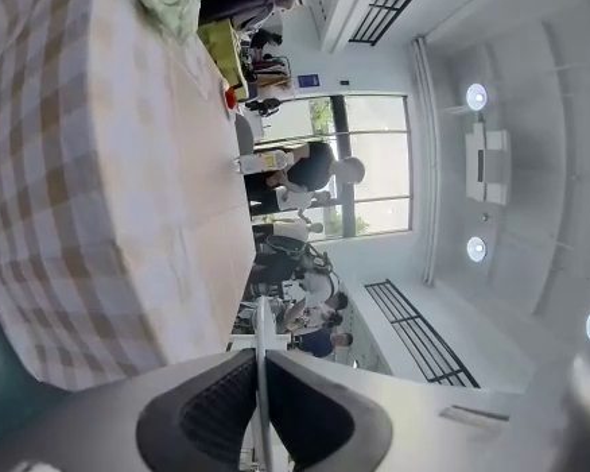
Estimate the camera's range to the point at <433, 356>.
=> 3.16 m.
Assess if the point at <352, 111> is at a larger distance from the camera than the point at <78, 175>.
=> Yes
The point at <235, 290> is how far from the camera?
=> 0.46 m.
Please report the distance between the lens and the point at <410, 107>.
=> Approximately 4.24 m.
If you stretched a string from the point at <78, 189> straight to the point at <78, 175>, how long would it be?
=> Approximately 0.01 m.
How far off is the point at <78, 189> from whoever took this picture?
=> The point at <78, 189> sits about 0.11 m away.
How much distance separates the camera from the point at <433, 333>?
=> Its depth is about 3.63 m.
